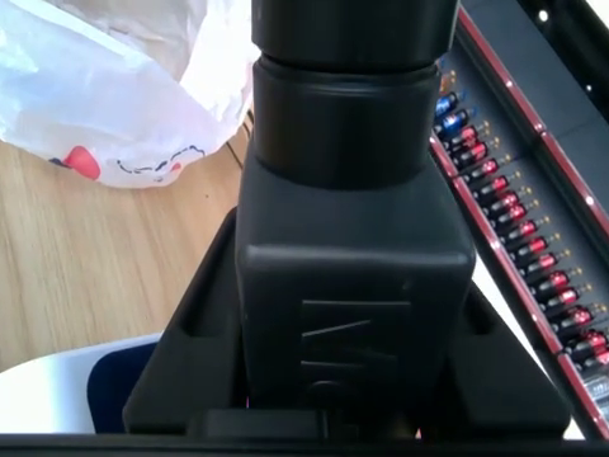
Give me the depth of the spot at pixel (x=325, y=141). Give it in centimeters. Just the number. 6.4
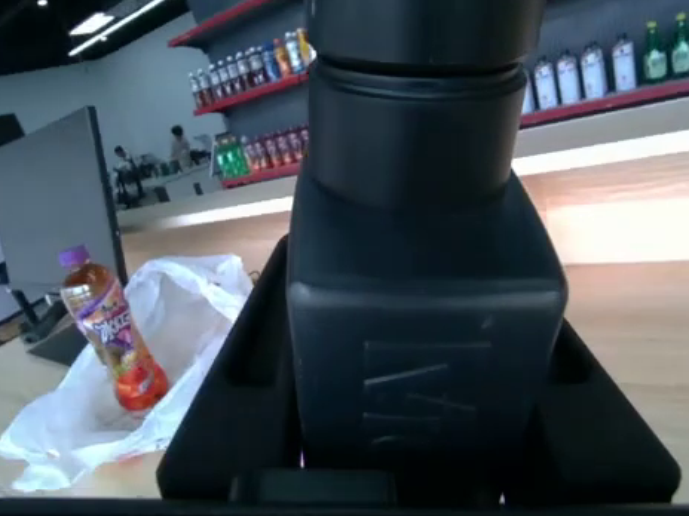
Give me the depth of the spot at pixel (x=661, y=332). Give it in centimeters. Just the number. 43.1
